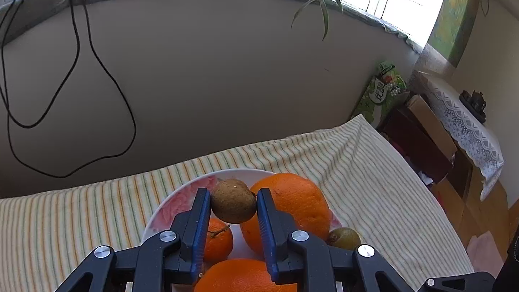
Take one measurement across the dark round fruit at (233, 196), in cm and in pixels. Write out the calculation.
True size ≈ 2.5 cm
Edges: (233, 179), (233, 223)
Size in the image = 223 − 179 = 44 px
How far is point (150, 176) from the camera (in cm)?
21.9
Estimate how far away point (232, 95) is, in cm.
45.0
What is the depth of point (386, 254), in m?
0.183
